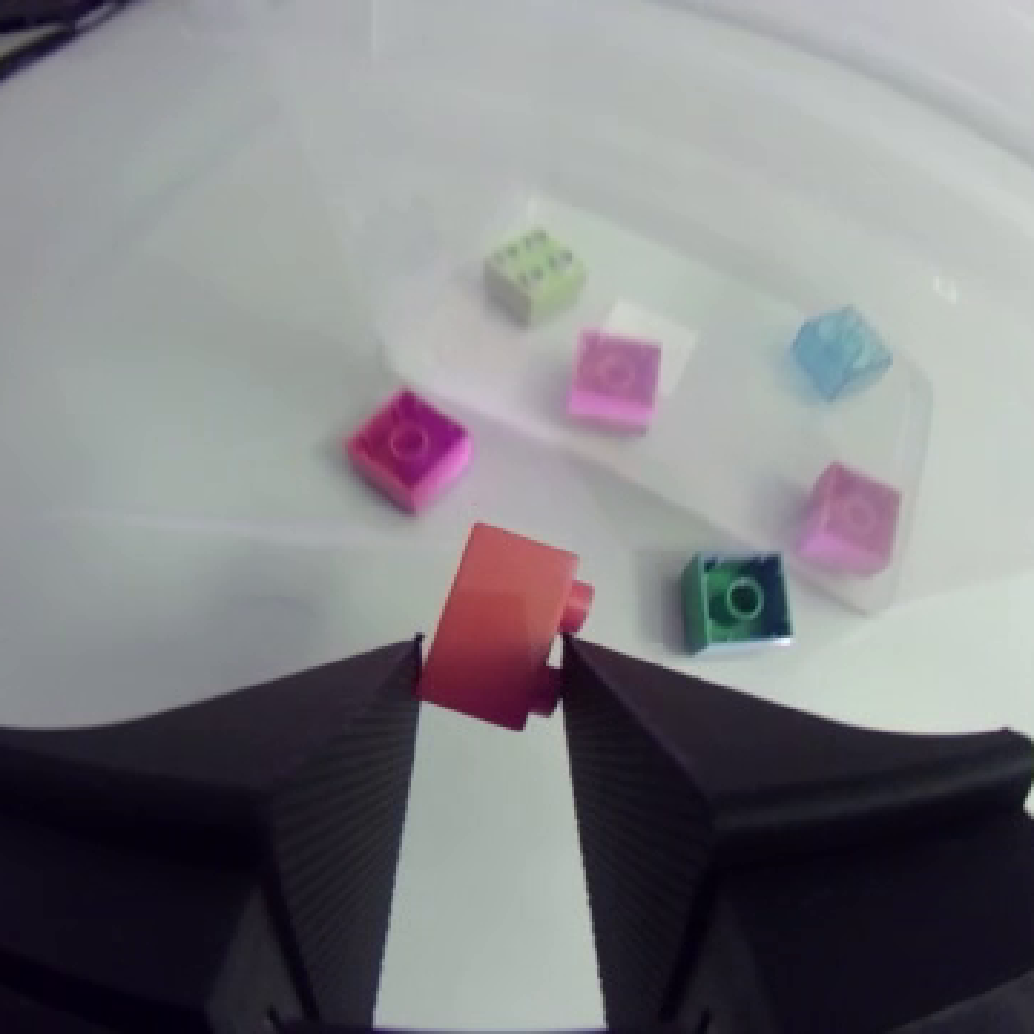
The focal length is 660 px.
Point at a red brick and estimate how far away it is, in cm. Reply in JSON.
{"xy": [504, 624], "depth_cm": 11.1}
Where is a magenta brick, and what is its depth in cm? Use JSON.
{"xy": [406, 449], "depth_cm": 23.0}
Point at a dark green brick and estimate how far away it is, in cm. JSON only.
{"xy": [736, 598], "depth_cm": 20.6}
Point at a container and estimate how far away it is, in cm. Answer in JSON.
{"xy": [914, 432], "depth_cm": 25.5}
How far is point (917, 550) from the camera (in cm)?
23.0
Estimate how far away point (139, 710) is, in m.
0.199
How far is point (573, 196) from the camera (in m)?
0.313
